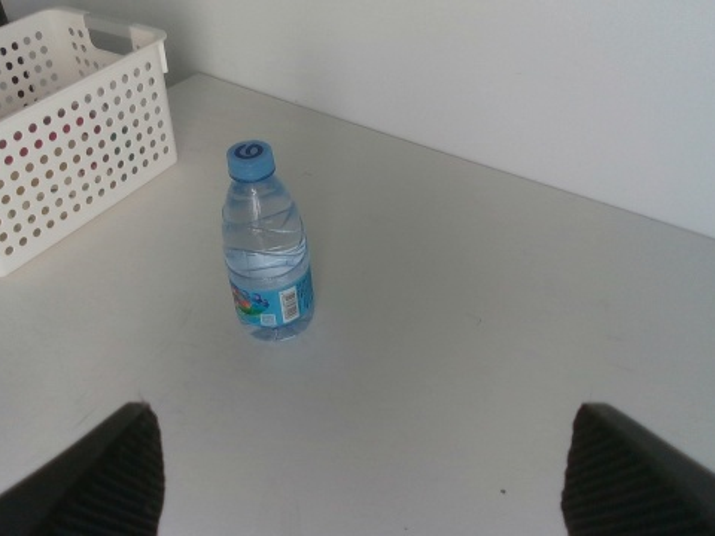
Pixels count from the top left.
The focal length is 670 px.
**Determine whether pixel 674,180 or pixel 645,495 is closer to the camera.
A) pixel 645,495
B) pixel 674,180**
A) pixel 645,495

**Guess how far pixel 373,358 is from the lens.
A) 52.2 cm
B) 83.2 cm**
A) 52.2 cm

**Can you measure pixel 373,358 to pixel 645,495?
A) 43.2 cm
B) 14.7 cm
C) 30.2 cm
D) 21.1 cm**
A) 43.2 cm

